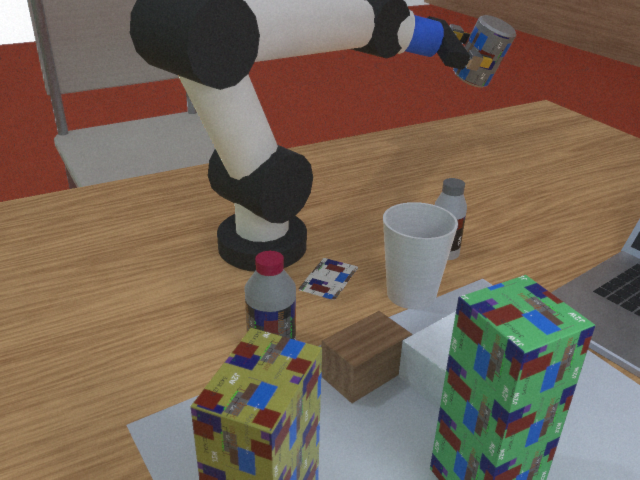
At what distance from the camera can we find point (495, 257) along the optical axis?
0.917 meters

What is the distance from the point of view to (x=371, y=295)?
0.831m

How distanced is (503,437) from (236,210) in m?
0.503

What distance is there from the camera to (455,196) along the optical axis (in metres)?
0.864

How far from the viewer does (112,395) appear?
2.198 ft

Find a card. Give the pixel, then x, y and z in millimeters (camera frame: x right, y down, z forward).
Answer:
(328, 278), at (12, 52, 861)

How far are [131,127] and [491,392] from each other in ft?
5.154

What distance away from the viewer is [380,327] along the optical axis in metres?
0.693

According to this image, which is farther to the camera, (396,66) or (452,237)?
(396,66)

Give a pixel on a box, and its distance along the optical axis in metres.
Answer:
(508, 383), 0.461 metres

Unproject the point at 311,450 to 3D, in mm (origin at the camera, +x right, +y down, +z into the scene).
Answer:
(-7, 175, 527)

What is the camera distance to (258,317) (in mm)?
685

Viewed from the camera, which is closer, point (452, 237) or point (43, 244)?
point (452, 237)

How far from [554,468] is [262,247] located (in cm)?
44.9

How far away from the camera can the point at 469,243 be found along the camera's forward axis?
37.34 inches

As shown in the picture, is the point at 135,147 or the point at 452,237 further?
the point at 135,147

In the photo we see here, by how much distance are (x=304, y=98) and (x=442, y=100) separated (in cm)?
76.1

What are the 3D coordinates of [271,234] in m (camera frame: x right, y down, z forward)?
(-0.067, -0.008, 0.872)

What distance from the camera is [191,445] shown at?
61.5cm
